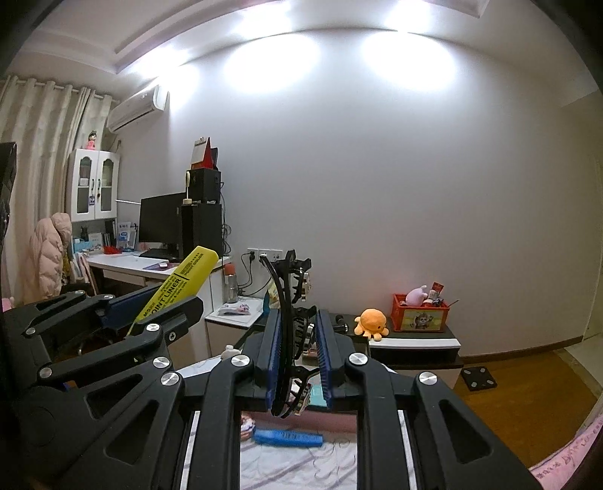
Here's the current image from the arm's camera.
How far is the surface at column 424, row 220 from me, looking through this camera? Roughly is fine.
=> 1.3 m
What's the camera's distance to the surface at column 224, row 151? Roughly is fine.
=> 1.5 m
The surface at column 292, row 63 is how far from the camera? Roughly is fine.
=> 1.2 m
